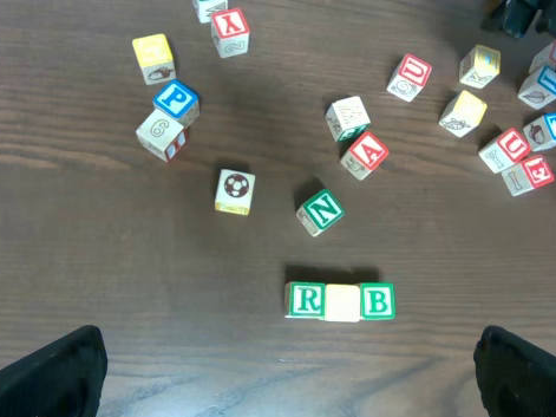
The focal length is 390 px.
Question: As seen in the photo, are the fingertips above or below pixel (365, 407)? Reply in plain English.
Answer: In the photo, the fingertips are above pixel (365, 407).

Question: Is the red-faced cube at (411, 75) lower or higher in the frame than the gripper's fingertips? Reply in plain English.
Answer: The red-faced cube at (411, 75) is higher in the frame.

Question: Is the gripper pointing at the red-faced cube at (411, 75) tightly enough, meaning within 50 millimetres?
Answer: no

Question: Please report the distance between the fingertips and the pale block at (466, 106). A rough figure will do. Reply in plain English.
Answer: About 373 millimetres.

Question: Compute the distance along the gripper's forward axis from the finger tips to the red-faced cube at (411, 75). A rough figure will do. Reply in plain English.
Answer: 339 millimetres along the approach axis.

